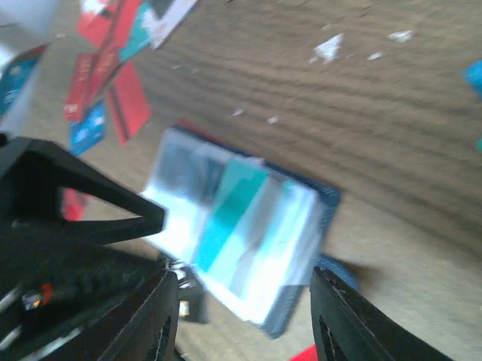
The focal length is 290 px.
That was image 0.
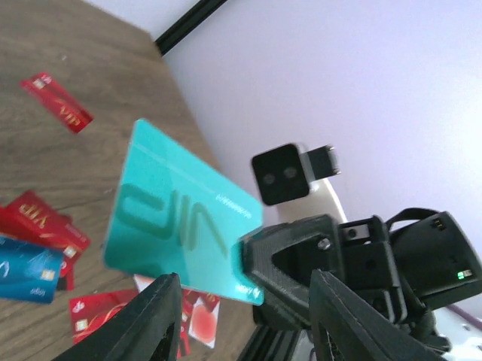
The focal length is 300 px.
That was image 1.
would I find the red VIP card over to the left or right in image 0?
left
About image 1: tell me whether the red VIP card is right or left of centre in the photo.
left
